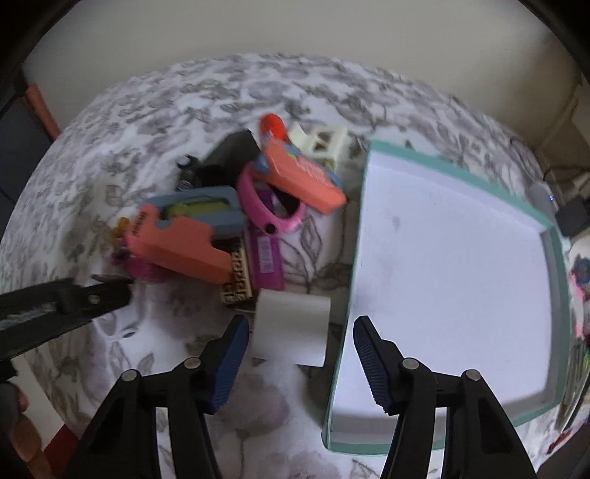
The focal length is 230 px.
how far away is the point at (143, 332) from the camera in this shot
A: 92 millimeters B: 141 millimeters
B
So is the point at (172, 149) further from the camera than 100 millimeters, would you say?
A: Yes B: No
A
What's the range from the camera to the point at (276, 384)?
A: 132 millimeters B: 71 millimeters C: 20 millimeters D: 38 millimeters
A
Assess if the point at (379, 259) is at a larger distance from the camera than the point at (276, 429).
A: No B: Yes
B
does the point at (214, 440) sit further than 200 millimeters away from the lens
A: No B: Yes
A
